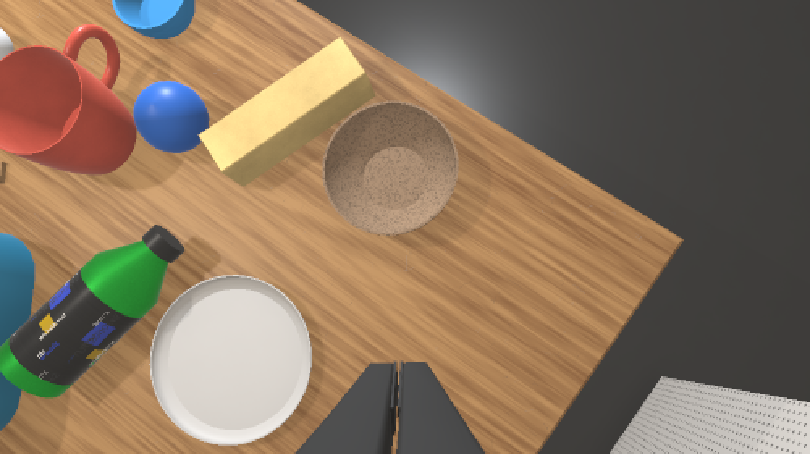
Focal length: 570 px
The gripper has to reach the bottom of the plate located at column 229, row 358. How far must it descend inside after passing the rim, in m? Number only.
0.009
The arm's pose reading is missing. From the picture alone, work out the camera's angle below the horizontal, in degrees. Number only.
76
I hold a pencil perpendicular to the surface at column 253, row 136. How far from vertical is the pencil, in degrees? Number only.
1
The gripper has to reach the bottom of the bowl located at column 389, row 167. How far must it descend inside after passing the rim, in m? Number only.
0.029
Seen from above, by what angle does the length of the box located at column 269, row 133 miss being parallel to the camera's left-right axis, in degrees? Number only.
33
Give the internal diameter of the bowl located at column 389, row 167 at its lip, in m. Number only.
0.102
